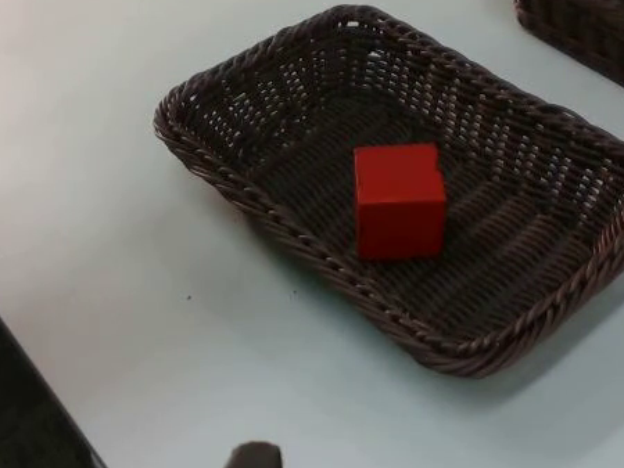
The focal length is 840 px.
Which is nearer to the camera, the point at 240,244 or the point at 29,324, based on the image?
the point at 29,324

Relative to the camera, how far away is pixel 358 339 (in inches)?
19.06

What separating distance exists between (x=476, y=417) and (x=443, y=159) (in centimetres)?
19.6

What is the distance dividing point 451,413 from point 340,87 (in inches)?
10.87

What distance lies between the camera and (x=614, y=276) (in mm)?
436

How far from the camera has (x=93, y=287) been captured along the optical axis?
525mm

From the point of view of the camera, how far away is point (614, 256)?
43.6 cm

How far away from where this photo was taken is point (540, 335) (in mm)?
411

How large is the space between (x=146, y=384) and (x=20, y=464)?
0.945 meters

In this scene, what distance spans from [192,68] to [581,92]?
0.988 ft

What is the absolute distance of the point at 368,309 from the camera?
43.0cm

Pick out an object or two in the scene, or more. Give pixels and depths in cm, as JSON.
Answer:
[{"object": "red cube", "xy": [398, 201], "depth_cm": 47.5}]

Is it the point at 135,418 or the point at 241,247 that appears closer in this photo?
the point at 135,418

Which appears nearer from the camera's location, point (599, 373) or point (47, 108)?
point (599, 373)

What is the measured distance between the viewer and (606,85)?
2.092 ft

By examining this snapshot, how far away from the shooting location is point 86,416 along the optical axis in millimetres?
459

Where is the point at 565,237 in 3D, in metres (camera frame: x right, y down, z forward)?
(0.153, 0.002, 0.513)

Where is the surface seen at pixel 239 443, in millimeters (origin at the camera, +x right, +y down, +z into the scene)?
(-38, 111, 441)
